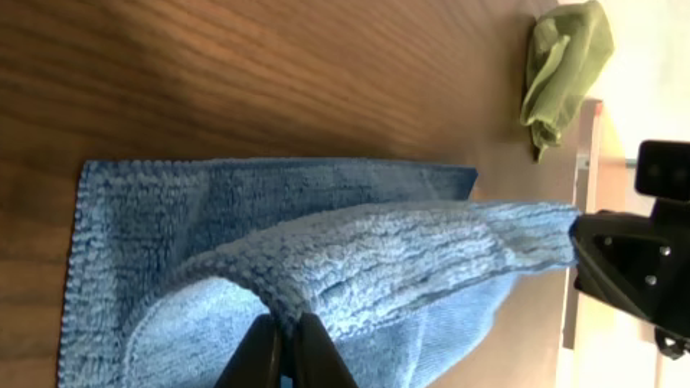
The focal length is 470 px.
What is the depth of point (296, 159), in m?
0.18
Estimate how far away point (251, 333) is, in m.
0.08
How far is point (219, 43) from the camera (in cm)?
15.6
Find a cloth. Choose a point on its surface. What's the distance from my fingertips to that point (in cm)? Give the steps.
Where the fingertips would meet: pixel (278, 336), depth ~ 9.5 cm
Cloth: pixel (572, 46), depth ~ 49.9 cm
Ahead = object depth - fingertip depth = 49.9 - 9.5 = 40.4 cm
Right of the fingertips ~ 31.2 cm
Down from the fingertips ~ -16.7 cm
Total distance = sqrt(ahead**2 + right**2 + down**2) = sqrt(40.4**2 + 31.2**2 + (-16.7)**2) = 53.7 cm
